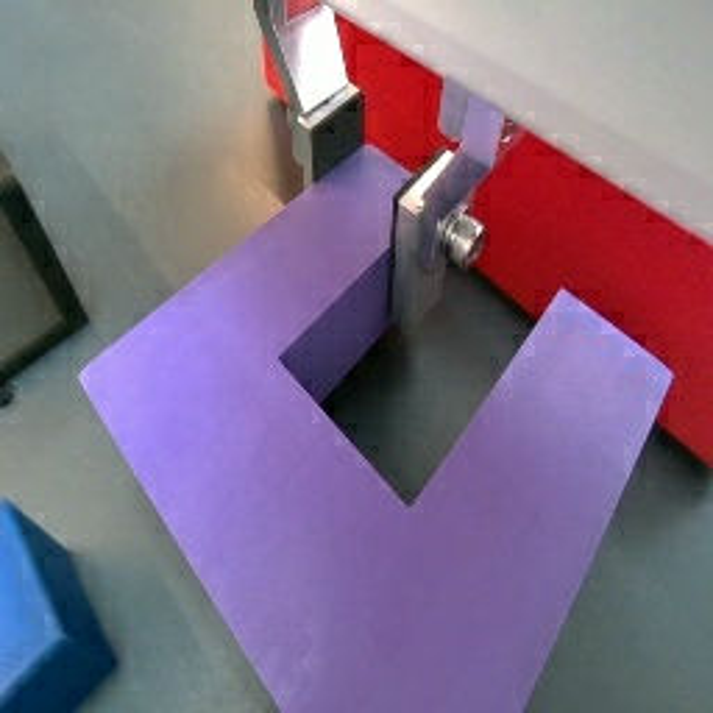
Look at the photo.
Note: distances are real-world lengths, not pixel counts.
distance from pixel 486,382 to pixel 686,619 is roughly 3 inches
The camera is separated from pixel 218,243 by 7 inches.
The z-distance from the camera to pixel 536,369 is 4 inches.
